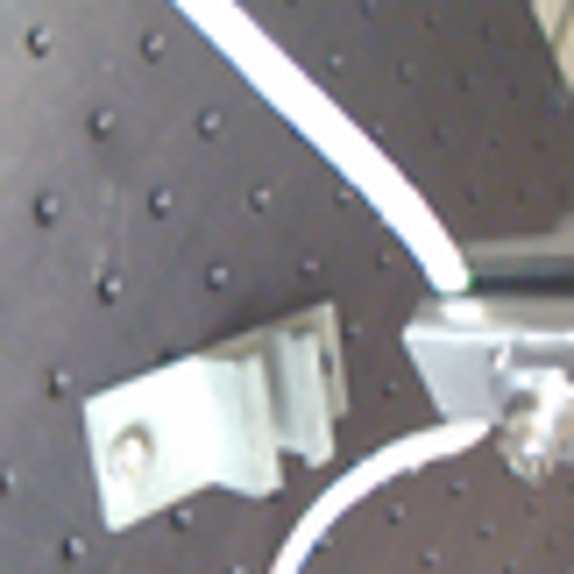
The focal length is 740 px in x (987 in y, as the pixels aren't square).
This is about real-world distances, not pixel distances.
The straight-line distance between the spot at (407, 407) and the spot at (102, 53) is 5.7 in.
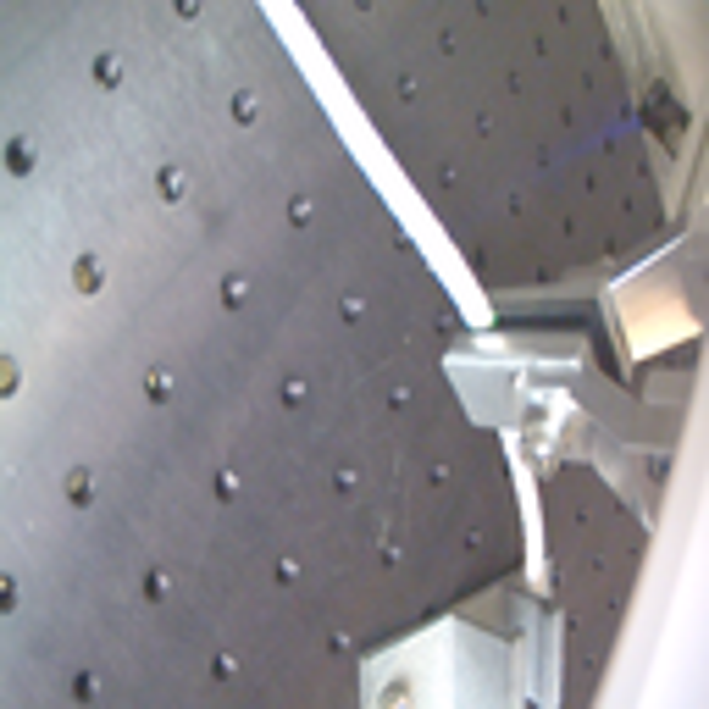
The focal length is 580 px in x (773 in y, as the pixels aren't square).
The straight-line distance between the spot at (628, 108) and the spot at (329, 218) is 7.2 in.
